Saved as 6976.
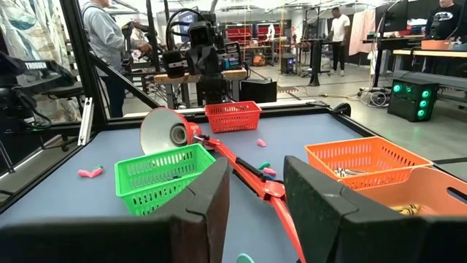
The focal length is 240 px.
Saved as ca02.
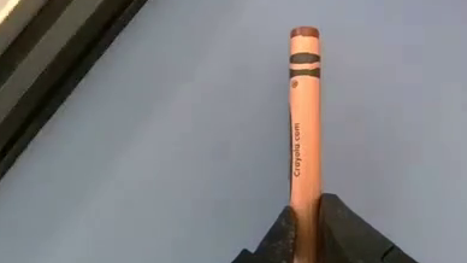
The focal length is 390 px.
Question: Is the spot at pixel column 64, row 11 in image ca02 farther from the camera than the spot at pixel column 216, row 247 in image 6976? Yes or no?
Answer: Yes.

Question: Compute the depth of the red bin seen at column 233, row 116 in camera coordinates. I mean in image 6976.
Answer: Around 0.65m.

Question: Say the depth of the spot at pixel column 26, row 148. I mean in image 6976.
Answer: Around 2.60m.

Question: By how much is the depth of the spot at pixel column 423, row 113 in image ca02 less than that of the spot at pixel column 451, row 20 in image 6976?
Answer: 2.78m.

